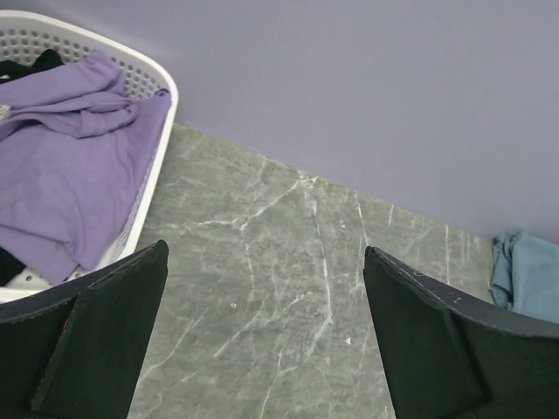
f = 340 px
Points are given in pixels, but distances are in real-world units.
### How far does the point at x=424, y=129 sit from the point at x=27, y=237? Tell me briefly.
0.549 m

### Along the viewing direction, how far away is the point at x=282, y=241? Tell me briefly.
Somewhere near 0.526 m.

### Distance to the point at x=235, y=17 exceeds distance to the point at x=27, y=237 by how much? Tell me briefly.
0.077 m farther.

